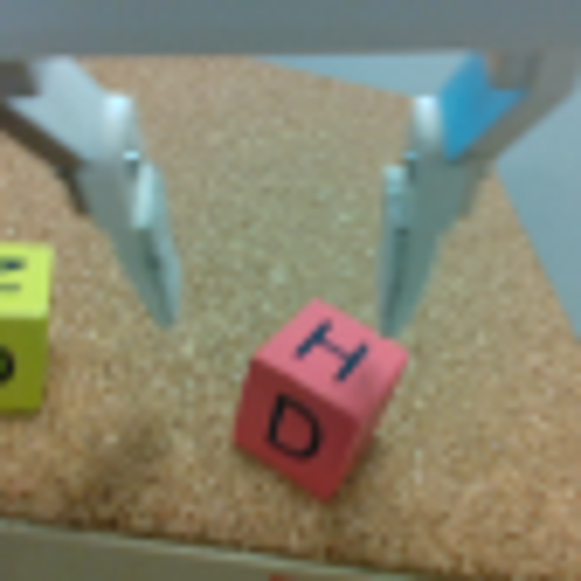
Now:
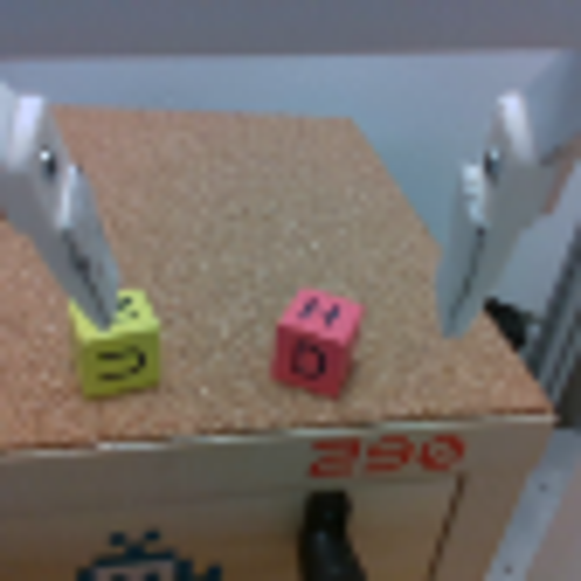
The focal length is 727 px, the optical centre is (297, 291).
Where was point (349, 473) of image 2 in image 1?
out of view
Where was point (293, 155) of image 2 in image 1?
[375, 138]
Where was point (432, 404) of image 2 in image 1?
[493, 556]
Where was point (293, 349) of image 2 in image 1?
[273, 404]
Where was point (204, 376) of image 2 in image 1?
[120, 414]
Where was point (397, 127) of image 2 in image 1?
[518, 152]
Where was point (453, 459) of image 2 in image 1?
out of view
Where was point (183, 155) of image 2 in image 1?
[230, 109]
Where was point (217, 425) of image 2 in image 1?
[104, 511]
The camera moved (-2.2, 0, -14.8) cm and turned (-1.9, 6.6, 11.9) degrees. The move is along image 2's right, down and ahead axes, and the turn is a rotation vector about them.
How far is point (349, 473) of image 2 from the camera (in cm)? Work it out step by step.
Match in image 1: out of view, so can't triangulate
Depth ≈ 36.0 cm
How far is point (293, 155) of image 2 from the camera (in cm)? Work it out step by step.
Match in image 1: (375, 138)
Lens distortion: small
Corrected for the turn = (375, 138) rotated by (1.9, -6.6, -11.9) degrees = (256, 109)
Parallax in y = 109 - 155 = -46 px
Pixels from centre = 109 - 291 = -182 px
Depth = (focal length · move down - pixels from centre · move ahead) / parallax = (727 · 0 - (-182) · (-14.8)) / (-46) = (0 - 2693.6) / (-46) = -2693.6 / (-46) = 58.6 cm
